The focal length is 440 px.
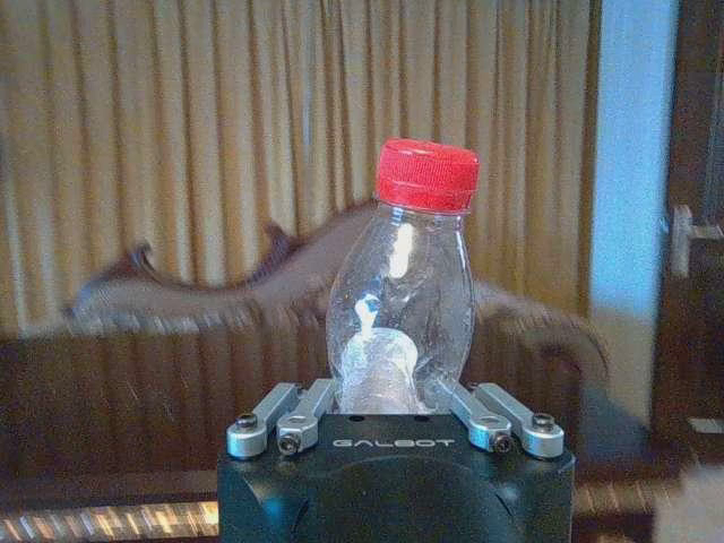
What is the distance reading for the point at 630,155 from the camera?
1.867 m

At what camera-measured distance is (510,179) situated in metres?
2.519

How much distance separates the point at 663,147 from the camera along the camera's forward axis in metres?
1.660

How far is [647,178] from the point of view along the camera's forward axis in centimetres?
176.6

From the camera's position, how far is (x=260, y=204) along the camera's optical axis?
2399 millimetres

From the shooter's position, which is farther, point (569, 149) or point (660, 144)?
point (569, 149)

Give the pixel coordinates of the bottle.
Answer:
(402, 284)

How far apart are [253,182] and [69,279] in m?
1.143

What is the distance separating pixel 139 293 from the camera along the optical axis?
1837 millimetres

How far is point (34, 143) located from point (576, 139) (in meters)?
2.923

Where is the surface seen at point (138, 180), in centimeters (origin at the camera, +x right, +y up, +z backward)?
(-116.0, 50.1, -233.4)

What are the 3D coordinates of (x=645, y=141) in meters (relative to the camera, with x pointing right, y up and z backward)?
(1.159, 0.536, -1.768)

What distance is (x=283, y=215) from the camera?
2.387 m

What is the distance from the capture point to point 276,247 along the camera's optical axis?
75.76 inches

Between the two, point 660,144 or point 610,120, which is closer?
point 660,144

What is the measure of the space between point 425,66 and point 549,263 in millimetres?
1326

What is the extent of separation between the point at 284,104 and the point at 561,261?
180.5 cm

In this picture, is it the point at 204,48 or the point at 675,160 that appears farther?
the point at 204,48
